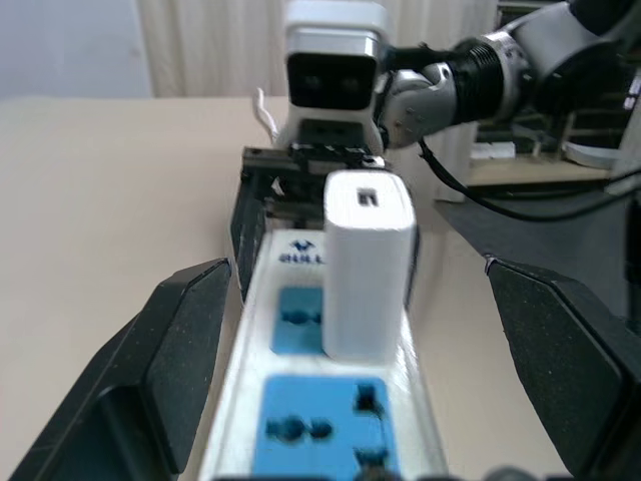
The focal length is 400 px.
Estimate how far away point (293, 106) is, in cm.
20.7
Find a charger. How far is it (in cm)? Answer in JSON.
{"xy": [370, 261], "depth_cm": 10.6}
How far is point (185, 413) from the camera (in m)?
0.073
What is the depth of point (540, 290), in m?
0.081
